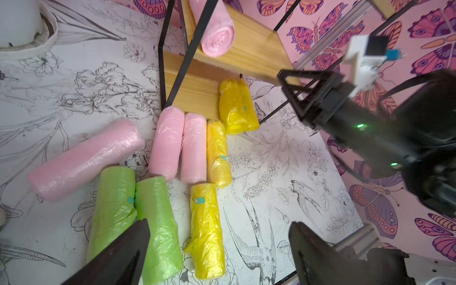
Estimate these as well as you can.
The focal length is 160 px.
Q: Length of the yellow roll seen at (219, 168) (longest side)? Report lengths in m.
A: 0.143 metres
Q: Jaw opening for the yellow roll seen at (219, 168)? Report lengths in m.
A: 0.045 metres
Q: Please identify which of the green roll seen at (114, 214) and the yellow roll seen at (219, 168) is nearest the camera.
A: the green roll
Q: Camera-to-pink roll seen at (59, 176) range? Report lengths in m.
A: 0.208 metres
